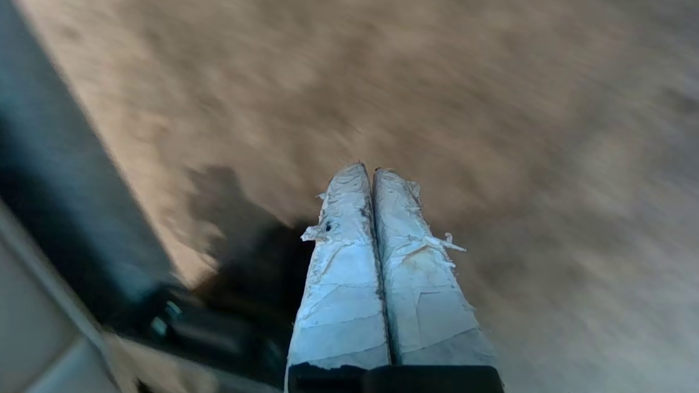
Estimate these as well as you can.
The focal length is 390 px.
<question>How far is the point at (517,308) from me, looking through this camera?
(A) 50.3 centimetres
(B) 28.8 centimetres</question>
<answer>A</answer>
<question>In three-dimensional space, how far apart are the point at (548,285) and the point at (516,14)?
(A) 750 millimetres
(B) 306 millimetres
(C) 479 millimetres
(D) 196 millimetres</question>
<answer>B</answer>
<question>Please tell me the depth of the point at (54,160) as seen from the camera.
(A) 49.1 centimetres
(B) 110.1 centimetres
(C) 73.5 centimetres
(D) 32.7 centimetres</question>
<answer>C</answer>
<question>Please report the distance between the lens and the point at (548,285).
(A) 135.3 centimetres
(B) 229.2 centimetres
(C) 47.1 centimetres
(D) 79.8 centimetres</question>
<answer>C</answer>
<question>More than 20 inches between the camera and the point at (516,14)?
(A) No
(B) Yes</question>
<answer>A</answer>
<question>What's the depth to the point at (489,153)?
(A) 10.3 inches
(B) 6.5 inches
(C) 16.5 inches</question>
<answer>C</answer>
